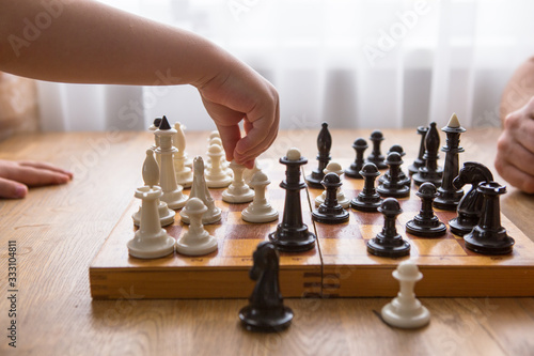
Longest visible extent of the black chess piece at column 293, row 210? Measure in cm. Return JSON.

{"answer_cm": 7.0}

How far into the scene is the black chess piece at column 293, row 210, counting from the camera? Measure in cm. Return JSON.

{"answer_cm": 62.3}

